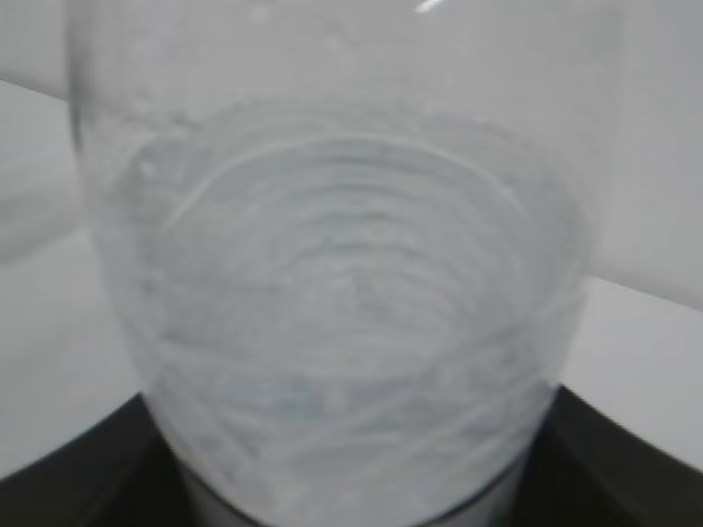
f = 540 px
the spot at <24, 367> or the spot at <51, 284> in front = the spot at <24, 367>
the spot at <583, 68> or the spot at <688, 300> in front = the spot at <583, 68>
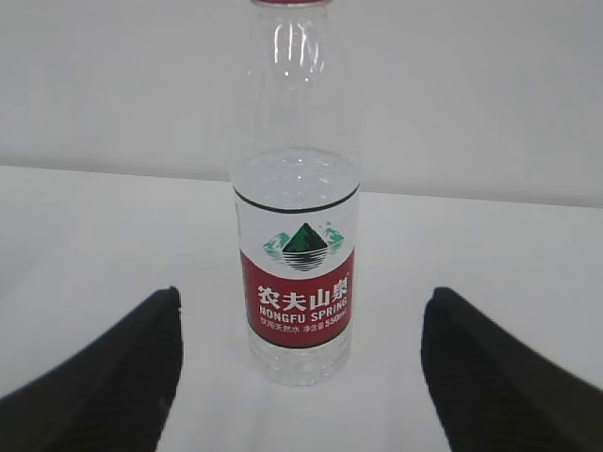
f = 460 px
the spot at <439, 236> or the spot at <16, 137> in front = the spot at <439, 236>
the spot at <50, 36> or the spot at <183, 308> in front = the spot at <183, 308>
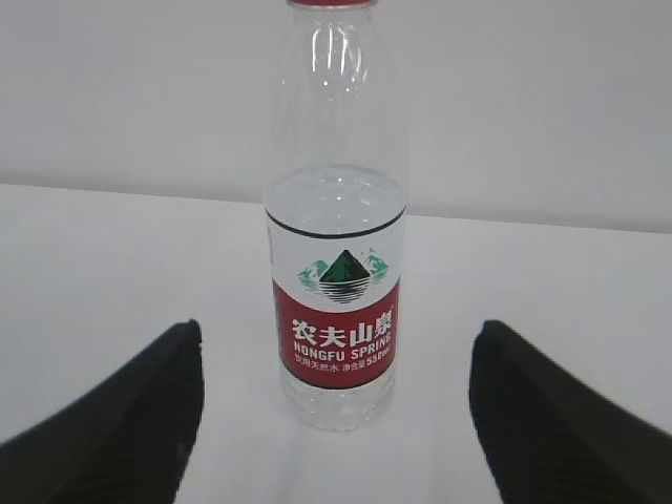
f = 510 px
the spot at <65, 403> or the spot at <516, 26> in front = the spot at <65, 403>
the spot at <286, 474> or the spot at <458, 49> in front = the spot at <286, 474>
